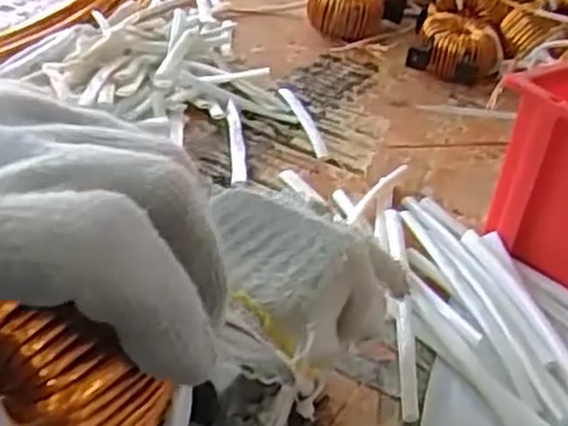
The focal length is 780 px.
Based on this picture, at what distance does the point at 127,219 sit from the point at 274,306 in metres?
0.120

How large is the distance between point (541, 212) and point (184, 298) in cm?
33.7

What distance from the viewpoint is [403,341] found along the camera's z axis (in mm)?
436

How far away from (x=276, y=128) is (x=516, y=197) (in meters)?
0.215

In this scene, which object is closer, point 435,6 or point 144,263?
point 144,263

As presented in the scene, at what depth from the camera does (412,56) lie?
70.8 cm

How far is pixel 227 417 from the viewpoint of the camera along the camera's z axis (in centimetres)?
24.3

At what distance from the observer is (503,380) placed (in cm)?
41.3

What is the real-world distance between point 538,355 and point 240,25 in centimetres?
47.0

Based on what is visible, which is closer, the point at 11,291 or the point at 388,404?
the point at 11,291

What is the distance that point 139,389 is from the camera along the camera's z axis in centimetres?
20.3

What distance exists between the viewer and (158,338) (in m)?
0.184

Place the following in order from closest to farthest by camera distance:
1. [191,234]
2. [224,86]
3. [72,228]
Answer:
[72,228] → [191,234] → [224,86]

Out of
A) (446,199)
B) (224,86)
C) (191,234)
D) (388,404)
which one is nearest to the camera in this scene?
(191,234)

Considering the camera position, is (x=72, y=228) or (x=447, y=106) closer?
(x=72, y=228)

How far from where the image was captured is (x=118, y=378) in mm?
196

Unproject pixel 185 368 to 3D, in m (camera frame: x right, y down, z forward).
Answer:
(-0.025, 0.039, 0.195)

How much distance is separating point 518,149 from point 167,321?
0.341 metres

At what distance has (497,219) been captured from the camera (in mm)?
499

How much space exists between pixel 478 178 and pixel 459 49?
174 millimetres

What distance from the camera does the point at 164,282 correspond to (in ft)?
0.594

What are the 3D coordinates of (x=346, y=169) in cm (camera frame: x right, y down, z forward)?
(4.7, -3.3, 58.8)

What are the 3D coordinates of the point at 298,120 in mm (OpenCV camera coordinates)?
(12, -76, 641)
